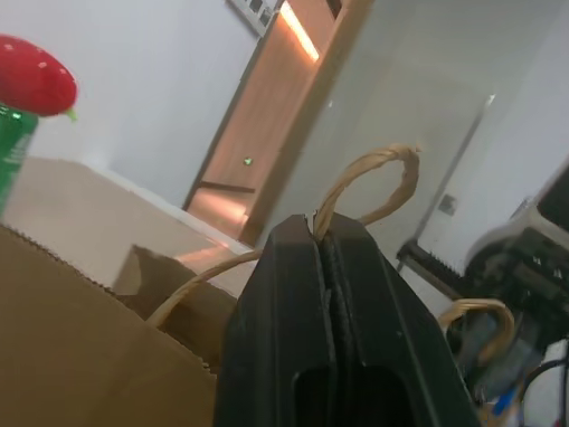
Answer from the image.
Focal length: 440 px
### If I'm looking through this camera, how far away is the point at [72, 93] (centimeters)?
39.9

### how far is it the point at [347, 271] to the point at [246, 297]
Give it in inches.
0.6

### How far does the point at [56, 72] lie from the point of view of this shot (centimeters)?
37.7

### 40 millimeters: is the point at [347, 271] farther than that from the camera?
yes

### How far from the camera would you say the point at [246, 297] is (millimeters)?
68

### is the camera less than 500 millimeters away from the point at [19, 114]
yes

